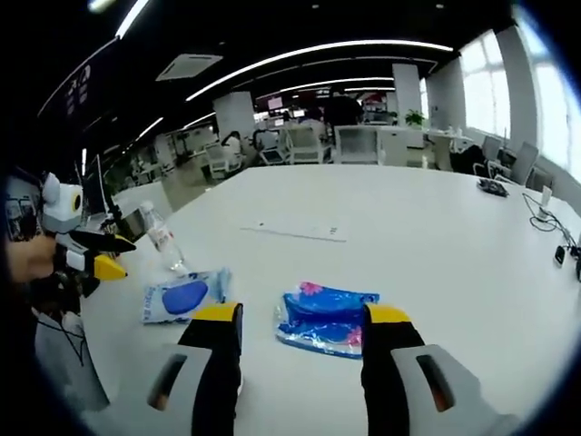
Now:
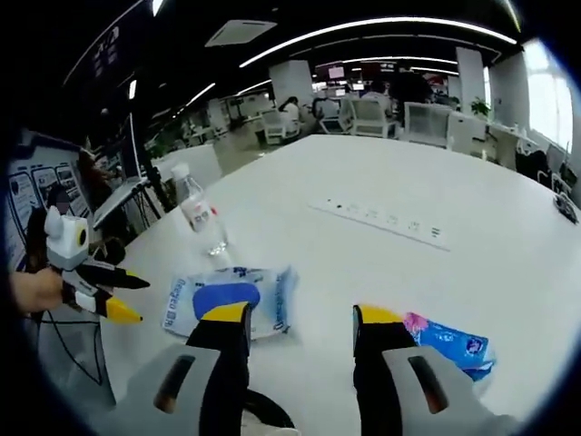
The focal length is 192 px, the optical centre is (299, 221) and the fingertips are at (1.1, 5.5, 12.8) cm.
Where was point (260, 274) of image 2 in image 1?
[207, 274]
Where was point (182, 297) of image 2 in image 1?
[154, 299]
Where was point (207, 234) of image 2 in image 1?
[168, 253]
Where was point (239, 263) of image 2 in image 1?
[192, 270]
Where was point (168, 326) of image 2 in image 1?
[146, 320]
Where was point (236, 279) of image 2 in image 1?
[190, 280]
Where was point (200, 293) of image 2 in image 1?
[167, 294]
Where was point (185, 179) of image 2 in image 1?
[150, 212]
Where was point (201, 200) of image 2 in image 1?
[163, 226]
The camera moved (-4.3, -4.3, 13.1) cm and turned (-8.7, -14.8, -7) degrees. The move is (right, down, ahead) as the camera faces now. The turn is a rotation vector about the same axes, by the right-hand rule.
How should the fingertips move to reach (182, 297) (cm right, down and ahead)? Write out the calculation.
Same point in image 1: (154, 299)
Lens distortion: too large to triangulate
Estimated depth ≈ 24.9 cm
Right of the camera ≈ -18.7 cm
Down from the camera ≈ 12.2 cm
Offset = (right, down, depth) - fingertips = (-18.7, 12.2, 24.9) - (1.1, 5.5, 12.8) = (-19.8, 6.7, 12.1) cm
If I closed now, would that point be between the fingertips? no
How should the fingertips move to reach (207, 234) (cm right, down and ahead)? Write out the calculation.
Same point in image 1: (168, 253)
Lens distortion: too large to triangulate
Estimated depth ≈ 30.6 cm
Right of the camera ≈ -15.9 cm
Down from the camera ≈ 2.3 cm
Offset = (right, down, depth) - fingertips = (-15.9, 2.3, 30.6) - (1.1, 5.5, 12.8) = (-17.0, -3.2, 17.8) cm
If I closed now, would that point be between the fingertips? no
